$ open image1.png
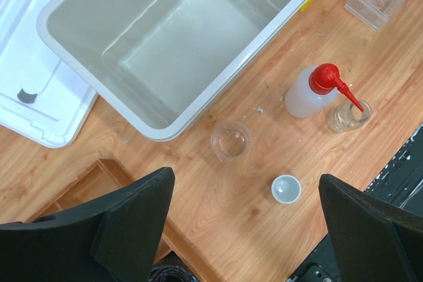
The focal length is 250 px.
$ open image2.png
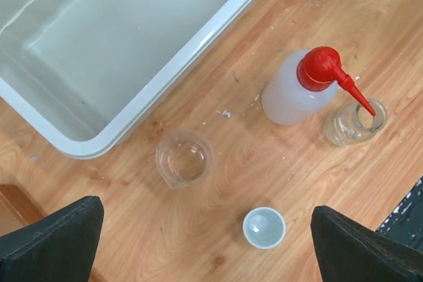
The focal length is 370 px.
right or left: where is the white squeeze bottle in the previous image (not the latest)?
right
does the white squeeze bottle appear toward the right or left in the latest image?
right
